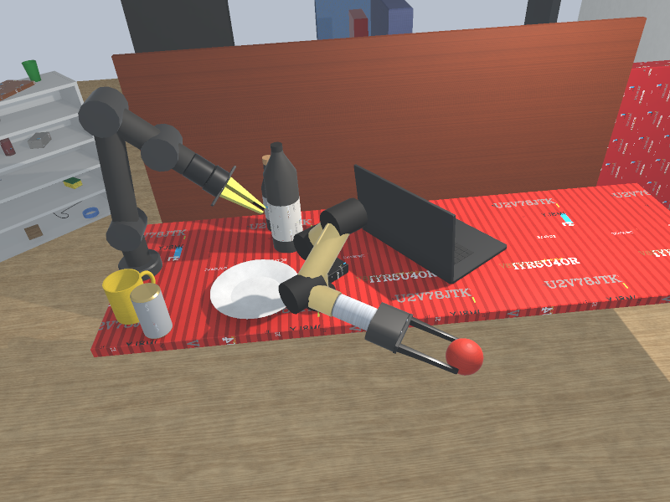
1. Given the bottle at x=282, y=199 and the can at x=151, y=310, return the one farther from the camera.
the bottle
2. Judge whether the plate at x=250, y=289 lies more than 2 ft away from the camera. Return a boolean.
true
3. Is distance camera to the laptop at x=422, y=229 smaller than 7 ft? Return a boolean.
true
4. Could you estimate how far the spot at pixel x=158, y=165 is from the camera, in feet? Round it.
4 ft
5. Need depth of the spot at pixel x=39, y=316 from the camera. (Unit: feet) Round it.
8 ft
